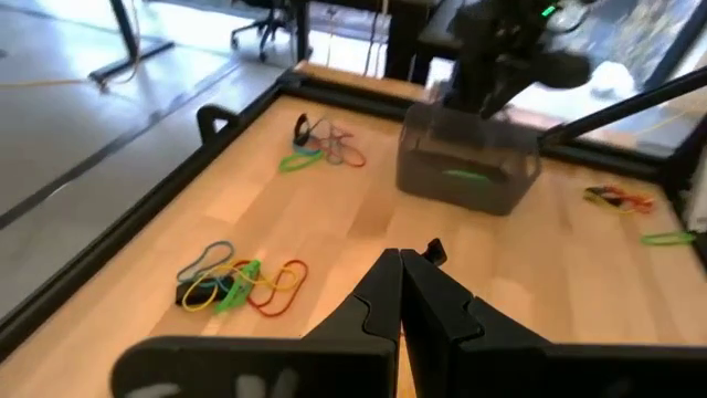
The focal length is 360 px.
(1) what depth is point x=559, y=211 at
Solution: The camera is 53.7 cm from point x=559, y=211.
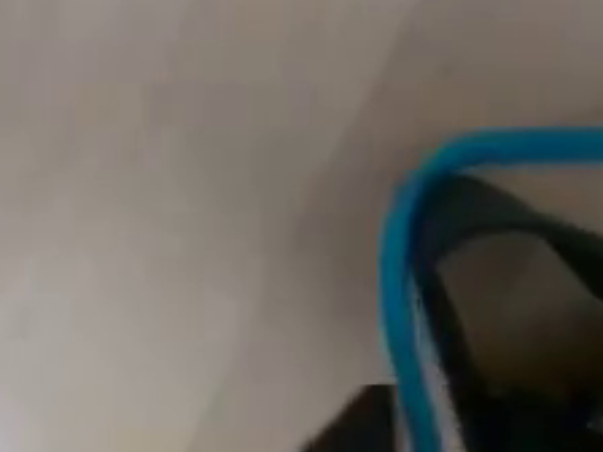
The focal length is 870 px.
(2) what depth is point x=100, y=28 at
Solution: The camera is 9.8 cm from point x=100, y=28.
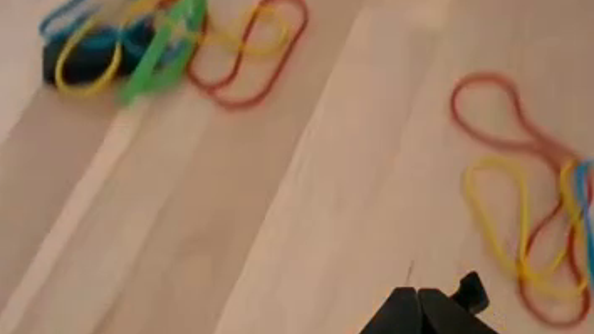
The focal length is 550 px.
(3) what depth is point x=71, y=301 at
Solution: The camera is 25.2 cm from point x=71, y=301.
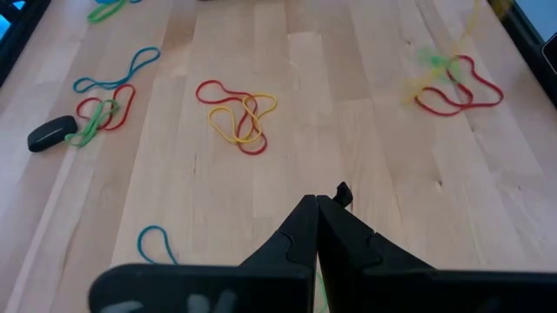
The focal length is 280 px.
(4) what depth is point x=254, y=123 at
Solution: The camera is 33.0 cm from point x=254, y=123.
